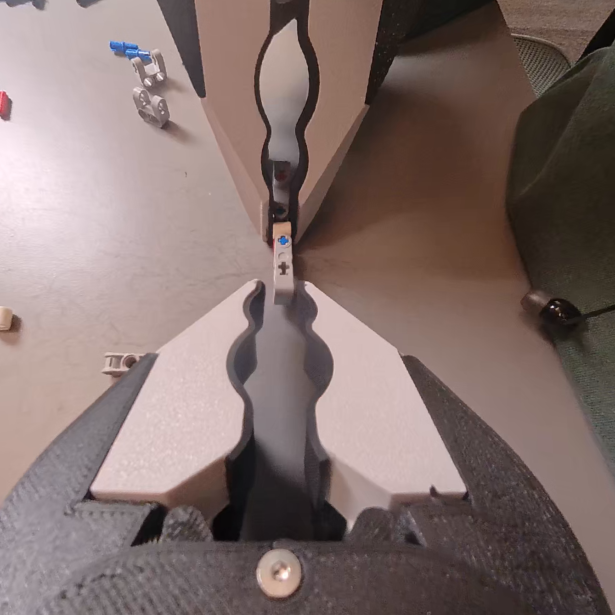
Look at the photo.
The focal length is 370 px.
Input: Say the depth of the tabletop at pixel (32, 213). Report lengths in millimeters. Return JSON.
Output: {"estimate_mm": 172}
Input: what depth is pixel (144, 76) at
Report lengths in millimeters. Return JSON.
Output: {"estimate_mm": 204}
Input: Depth of pixel (246, 193) from the viewer, in millimeters? Return JSON.
Output: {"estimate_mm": 161}
Input: Ranking pixel (543, 188) and pixel (177, 606) by distance from the camera, which comes out farther? Return JSON.
Output: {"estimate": "pixel (543, 188)"}
Input: Looking at this photo, is pixel (302, 201) farther from the camera than pixel (251, 488)? Return JSON.
Output: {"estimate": true}
Input: Estimate depth: pixel (44, 301). Report lengths in millimeters. Return JSON.
Output: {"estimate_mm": 155}
Input: Not the pixel distance, the real one: how far is pixel (302, 201) from the tabletop at pixel (32, 213), in millimeters? Return JSON.
Output: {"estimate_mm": 132}
